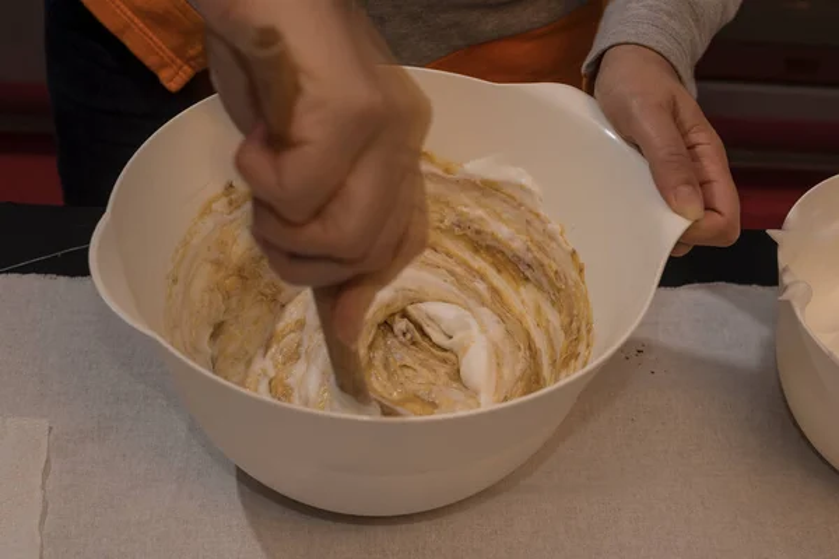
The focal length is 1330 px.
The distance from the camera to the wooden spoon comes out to 564 mm.
